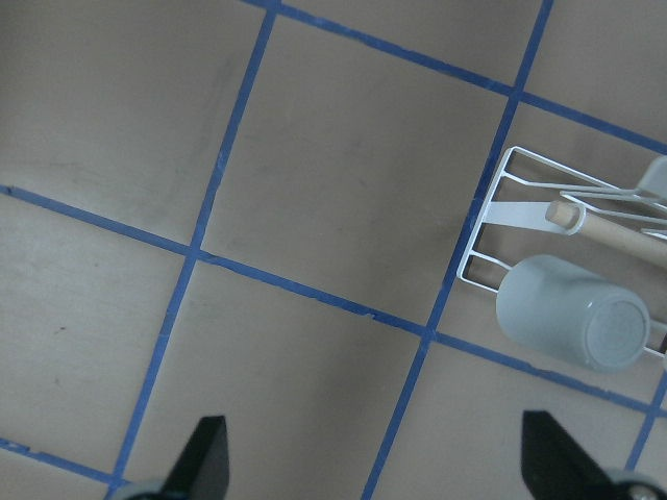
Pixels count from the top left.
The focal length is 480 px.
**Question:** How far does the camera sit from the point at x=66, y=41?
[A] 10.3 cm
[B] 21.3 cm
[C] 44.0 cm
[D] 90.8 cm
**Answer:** [C]

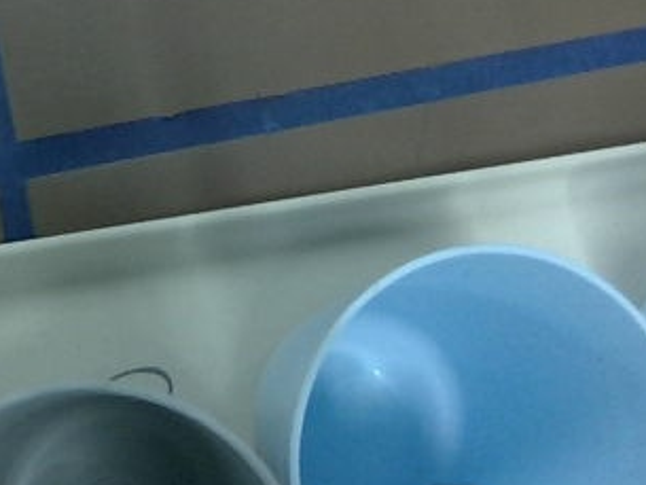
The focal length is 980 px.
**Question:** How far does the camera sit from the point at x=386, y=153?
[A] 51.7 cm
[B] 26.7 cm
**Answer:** [B]

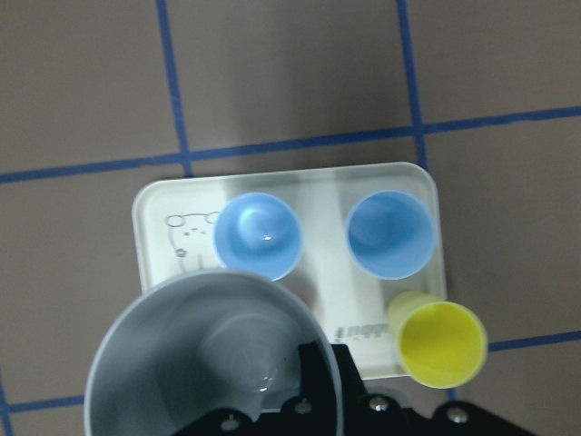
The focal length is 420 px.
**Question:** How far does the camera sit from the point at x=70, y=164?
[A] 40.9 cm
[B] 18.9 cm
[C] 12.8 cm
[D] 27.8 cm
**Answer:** [A]

